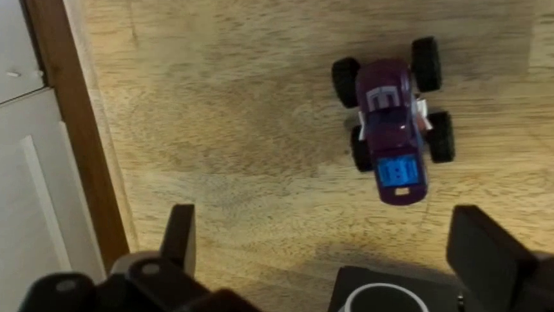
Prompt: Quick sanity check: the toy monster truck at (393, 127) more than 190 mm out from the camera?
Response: Yes

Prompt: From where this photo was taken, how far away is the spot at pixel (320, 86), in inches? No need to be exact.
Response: 11 in

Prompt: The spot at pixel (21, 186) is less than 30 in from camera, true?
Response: No

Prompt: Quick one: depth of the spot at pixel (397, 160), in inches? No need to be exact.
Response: 10 in

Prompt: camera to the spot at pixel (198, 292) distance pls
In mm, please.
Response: 102 mm

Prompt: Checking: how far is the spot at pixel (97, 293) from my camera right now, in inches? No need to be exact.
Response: 4 in

